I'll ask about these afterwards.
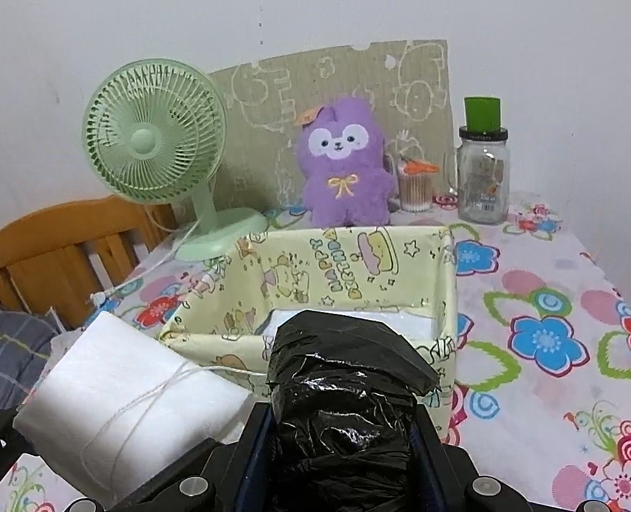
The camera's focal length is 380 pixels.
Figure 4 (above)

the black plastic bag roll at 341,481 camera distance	8 centimetres
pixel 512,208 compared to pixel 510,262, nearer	Pixel 510,262
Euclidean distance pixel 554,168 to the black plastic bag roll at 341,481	69 centimetres
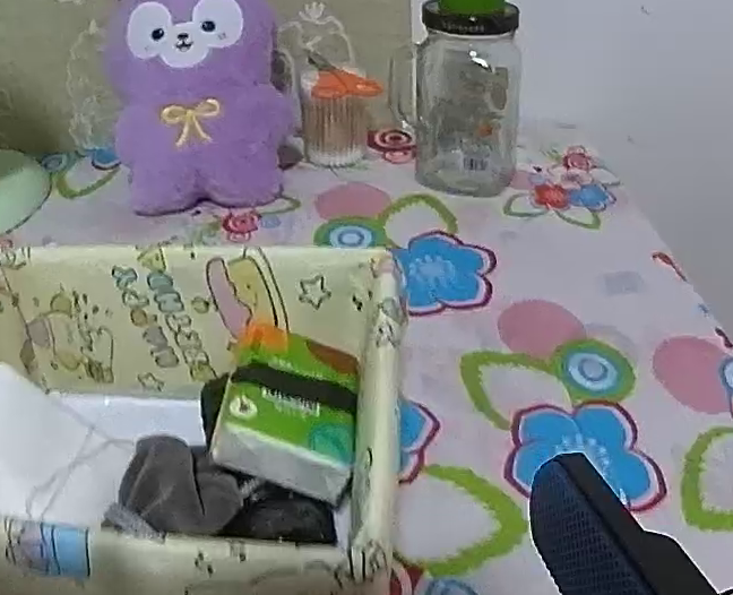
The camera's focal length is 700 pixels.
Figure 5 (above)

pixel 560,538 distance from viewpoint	11 centimetres
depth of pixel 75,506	25 centimetres
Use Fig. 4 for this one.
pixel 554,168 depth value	57 centimetres
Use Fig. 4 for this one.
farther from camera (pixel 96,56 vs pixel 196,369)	Pixel 96,56
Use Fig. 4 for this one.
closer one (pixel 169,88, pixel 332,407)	Pixel 332,407
